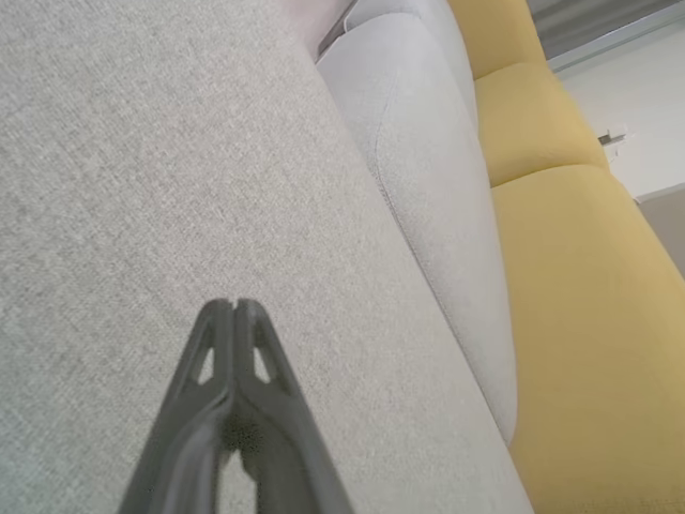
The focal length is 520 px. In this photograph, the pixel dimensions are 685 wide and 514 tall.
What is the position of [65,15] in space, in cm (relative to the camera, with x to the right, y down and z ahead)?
(-8.9, -8.0, 15.8)

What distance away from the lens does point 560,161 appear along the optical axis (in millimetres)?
1750

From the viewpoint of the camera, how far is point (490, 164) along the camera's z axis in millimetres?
1866

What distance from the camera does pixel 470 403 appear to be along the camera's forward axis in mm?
452

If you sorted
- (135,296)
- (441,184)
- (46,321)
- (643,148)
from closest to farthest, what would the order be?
(46,321), (135,296), (441,184), (643,148)

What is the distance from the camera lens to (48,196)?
13.3 cm

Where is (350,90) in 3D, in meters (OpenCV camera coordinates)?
(0.010, -0.271, 0.879)

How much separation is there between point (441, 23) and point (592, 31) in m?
1.951

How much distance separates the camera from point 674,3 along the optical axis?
10.949ft

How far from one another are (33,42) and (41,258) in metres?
0.068

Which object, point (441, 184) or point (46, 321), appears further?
point (441, 184)

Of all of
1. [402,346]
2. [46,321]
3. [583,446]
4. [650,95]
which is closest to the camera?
[46,321]

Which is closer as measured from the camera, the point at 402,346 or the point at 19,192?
the point at 19,192

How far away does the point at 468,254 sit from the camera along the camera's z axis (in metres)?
0.804

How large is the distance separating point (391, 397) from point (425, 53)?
1115 mm

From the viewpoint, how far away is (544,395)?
991 millimetres

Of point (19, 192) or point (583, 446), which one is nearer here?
point (19, 192)

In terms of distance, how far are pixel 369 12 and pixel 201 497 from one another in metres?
1.835

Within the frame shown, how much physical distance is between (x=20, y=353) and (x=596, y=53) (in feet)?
12.121

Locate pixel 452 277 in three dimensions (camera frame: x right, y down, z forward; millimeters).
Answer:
(140, 28, 734)

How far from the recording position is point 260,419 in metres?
0.072

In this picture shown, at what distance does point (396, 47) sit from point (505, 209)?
660 millimetres

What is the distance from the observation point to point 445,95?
1195mm
